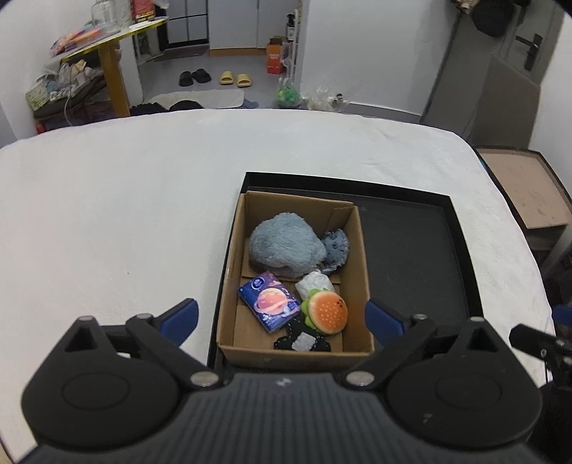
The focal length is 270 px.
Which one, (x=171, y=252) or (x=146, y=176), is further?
(x=146, y=176)

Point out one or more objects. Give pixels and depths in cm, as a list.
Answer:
- blue packet (269, 301): 31.6 cm
- grey-blue plush (286, 249): 31.5 cm
- desk (107, 221): 41.9 cm
- cardboard box (363, 271): 28.5 cm
- burger toy (326, 313): 29.6 cm
- white wad (315, 285): 33.3 cm

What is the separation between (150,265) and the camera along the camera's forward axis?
1.237 ft

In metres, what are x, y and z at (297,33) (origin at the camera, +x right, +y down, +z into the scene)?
(0.101, -1.264, 1.290)

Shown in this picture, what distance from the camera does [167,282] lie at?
1.192ft

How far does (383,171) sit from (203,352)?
0.499 m

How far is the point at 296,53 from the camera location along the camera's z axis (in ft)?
4.595

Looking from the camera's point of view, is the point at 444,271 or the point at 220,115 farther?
the point at 220,115

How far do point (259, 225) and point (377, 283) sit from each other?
0.196m

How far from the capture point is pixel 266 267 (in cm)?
35.0

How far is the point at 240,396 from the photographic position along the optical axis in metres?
0.053

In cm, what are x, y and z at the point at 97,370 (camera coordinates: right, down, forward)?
(-5.0, 3.6, 5.2)

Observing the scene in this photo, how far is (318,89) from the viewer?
1.378 meters

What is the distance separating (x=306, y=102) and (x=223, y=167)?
46.06 inches

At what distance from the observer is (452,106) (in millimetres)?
1216

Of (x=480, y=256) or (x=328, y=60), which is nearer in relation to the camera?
(x=480, y=256)

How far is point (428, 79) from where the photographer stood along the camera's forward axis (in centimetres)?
132.4

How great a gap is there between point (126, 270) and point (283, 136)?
44.2 centimetres
